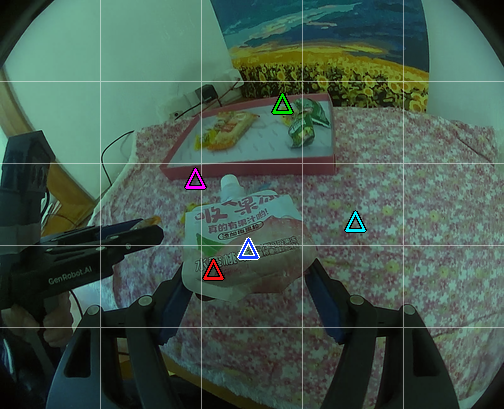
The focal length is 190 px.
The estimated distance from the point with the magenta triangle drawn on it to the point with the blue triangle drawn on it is 24.4 cm.
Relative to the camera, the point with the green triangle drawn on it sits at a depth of 32.2 cm.
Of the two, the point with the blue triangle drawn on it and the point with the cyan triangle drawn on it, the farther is the point with the cyan triangle drawn on it.
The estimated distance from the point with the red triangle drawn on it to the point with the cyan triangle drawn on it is 15.3 cm.
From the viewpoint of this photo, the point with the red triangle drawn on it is 8.8 cm away.
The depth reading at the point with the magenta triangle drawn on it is 30.5 cm.
